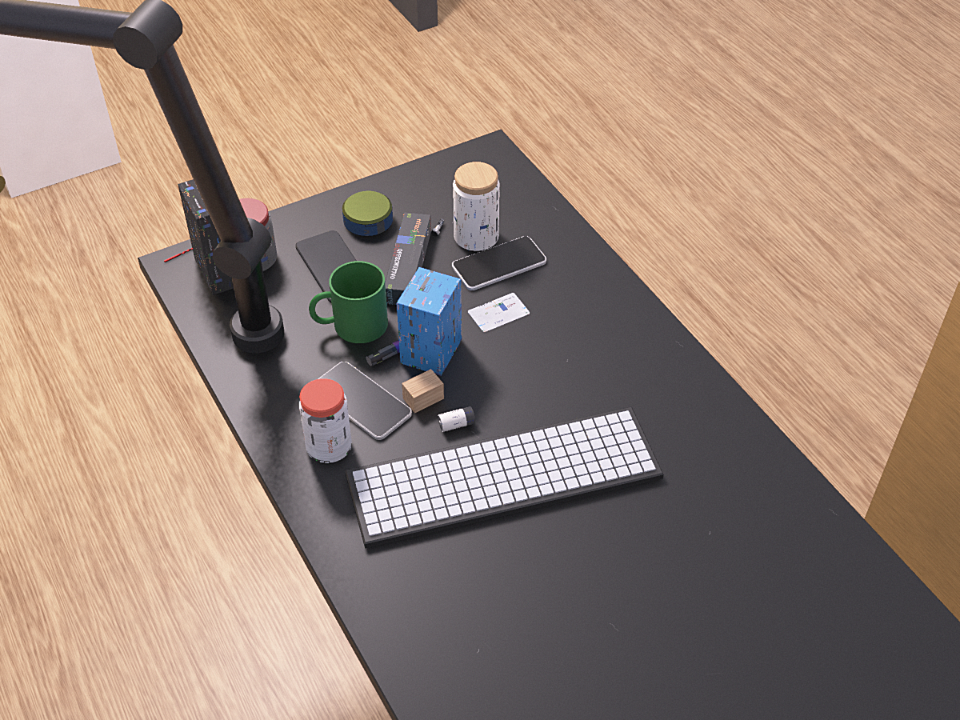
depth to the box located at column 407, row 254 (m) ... 2.1
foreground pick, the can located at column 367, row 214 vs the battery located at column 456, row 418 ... battery
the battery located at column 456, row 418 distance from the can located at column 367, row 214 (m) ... 0.5
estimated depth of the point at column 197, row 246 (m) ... 2.0
